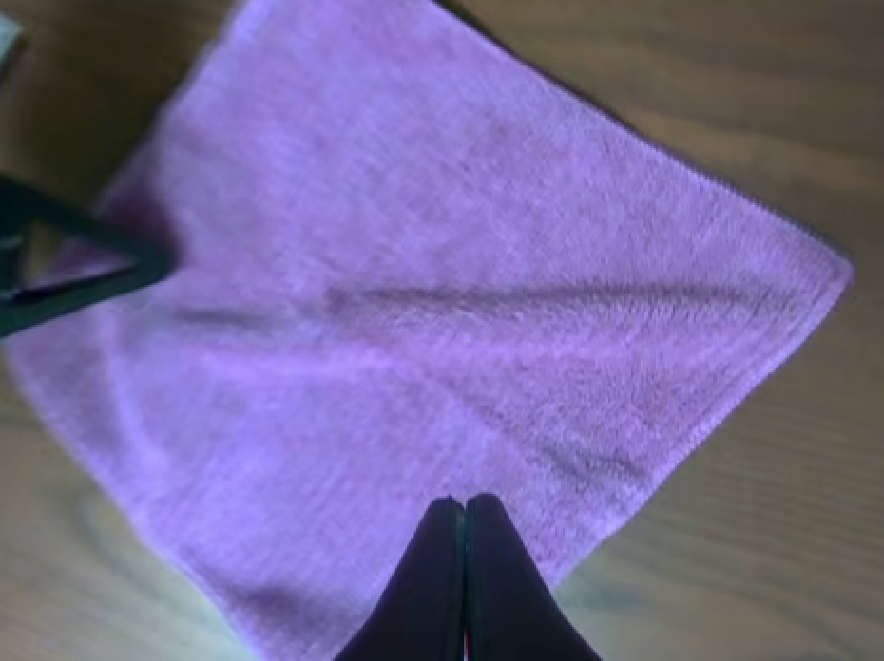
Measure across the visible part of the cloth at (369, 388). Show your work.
Actual span ≈ 29.3 cm
Edge pixels: (216, 603), (577, 99)
Span in pixels = √((577 - 216)² + (603 - 99)²) = 620 px
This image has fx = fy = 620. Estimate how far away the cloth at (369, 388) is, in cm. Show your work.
Depth = focal length · actual span / span in pixels = 620 · 29.3 / 620 = 29.3 cm
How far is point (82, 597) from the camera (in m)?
0.325
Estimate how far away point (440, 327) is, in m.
0.276
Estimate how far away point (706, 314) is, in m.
0.252
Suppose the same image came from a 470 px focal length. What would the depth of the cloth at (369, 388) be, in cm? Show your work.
Depth = focal length · actual span / span in pixels = 470 · 29.3 / 620 = 22.2 cm
